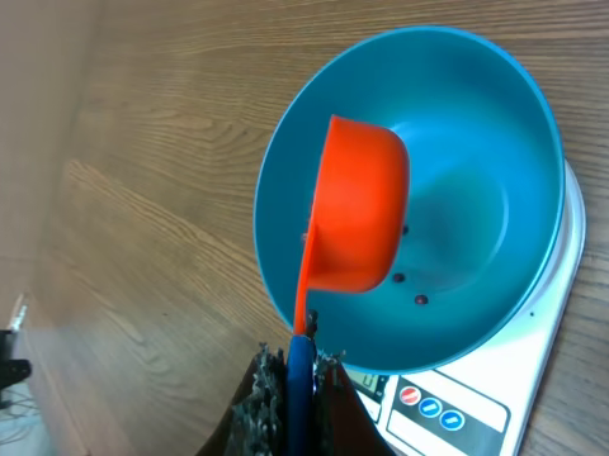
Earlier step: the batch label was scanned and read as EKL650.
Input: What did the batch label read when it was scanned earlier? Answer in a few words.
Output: It read EKL650.
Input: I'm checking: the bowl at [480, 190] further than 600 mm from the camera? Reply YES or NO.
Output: NO.
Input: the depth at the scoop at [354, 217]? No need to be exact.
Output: Approx. 125 mm.
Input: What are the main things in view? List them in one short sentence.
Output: There is a blue bowl with a few small dark pieces in it, a white scale, an orange scoop with a blue handle, the gripper and a wooden surface.
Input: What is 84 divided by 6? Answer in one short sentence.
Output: 84 divided by 6 is 14.
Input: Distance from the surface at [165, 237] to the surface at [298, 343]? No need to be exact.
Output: Approx. 461 mm.
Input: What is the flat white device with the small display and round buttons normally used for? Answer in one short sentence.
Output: It is normally used for weighing things, such as ingredients.
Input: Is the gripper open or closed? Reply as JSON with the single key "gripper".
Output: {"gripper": "closed"}
